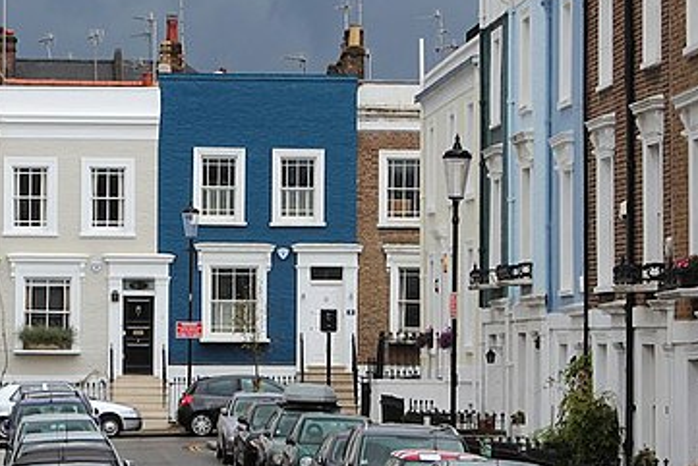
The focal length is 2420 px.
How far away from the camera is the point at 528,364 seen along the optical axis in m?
49.9

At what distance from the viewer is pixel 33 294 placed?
70.1m

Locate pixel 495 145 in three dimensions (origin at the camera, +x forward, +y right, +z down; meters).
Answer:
(53.25, 3.22, -1.90)

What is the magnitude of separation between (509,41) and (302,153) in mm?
20075

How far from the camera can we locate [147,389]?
226 feet

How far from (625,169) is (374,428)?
7932mm

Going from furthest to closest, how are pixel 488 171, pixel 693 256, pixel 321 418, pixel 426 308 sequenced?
pixel 426 308
pixel 488 171
pixel 321 418
pixel 693 256

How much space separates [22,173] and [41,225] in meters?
1.64

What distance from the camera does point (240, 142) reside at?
71232mm

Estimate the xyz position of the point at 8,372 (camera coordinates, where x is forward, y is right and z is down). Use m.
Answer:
(69.54, -9.85, 4.03)

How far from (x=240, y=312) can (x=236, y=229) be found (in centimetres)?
258

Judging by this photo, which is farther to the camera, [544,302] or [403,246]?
[403,246]

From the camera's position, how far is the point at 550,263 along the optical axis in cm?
4739

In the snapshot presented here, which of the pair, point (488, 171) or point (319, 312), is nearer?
point (488, 171)

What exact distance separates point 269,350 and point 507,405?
19777mm

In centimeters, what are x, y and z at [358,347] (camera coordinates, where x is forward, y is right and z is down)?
(7145, 29, 337)

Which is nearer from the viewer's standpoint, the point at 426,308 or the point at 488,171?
the point at 488,171

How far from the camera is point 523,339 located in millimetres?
50452

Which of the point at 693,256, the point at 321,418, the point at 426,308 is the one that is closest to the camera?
the point at 693,256

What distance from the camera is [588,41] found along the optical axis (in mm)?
44276

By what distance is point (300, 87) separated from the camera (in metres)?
71.4

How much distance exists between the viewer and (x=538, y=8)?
48.8 meters

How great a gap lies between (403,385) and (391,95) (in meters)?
14.1
